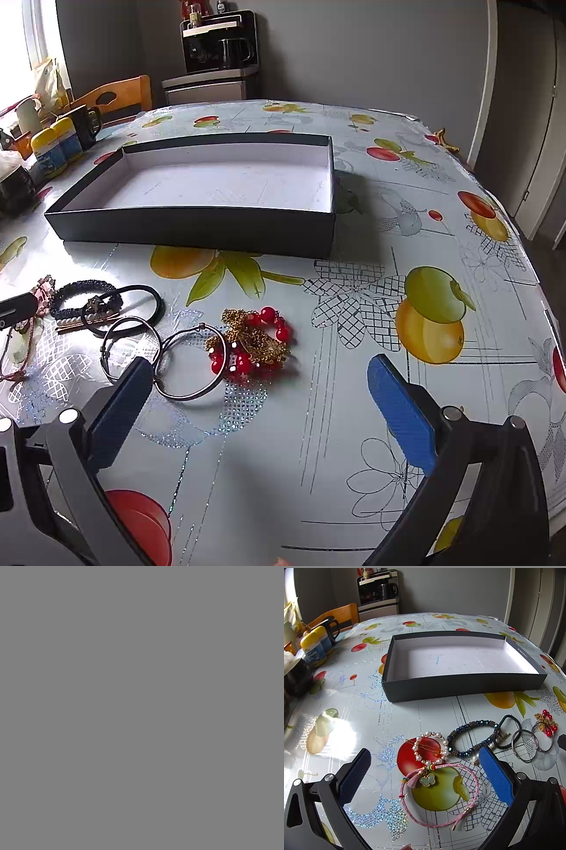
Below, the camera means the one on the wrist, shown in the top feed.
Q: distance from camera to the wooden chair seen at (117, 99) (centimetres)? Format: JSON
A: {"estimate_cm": 62.0}
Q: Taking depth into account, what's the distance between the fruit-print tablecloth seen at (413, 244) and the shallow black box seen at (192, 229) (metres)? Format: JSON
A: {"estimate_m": 0.185}
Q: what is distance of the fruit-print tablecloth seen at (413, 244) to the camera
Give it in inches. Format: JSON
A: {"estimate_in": 8.4}
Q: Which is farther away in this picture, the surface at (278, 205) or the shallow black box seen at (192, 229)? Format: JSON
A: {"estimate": "surface at (278, 205)"}
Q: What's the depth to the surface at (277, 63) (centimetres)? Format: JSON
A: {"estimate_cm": 106.5}
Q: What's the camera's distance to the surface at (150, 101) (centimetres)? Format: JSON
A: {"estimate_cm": 63.2}
